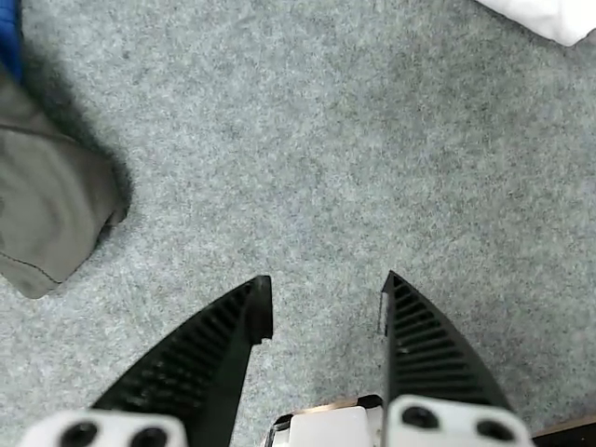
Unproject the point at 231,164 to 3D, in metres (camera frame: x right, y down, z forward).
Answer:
(-0.031, -0.032, 0.244)

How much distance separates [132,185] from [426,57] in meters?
0.180

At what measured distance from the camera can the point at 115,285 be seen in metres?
0.266

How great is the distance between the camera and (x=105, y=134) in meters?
0.252

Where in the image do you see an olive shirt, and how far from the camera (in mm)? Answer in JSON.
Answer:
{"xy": [47, 206], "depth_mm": 234}

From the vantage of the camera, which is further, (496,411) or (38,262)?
(38,262)

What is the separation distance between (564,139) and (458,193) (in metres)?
0.061

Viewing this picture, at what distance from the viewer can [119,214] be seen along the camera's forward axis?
9.89 inches

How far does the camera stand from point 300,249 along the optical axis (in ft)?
0.809

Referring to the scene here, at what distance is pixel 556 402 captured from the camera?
0.770 ft

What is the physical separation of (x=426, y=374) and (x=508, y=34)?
0.203m

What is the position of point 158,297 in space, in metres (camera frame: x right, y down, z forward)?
(-0.079, 0.049, 0.263)

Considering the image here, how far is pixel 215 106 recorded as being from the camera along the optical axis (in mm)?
242

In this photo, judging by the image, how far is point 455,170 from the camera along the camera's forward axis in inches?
9.04

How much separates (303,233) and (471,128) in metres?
0.107

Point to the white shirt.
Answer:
(549, 14)

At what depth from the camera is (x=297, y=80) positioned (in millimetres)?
235

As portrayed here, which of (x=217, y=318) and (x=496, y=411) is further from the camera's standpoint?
(x=217, y=318)

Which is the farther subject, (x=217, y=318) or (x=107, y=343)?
(x=107, y=343)
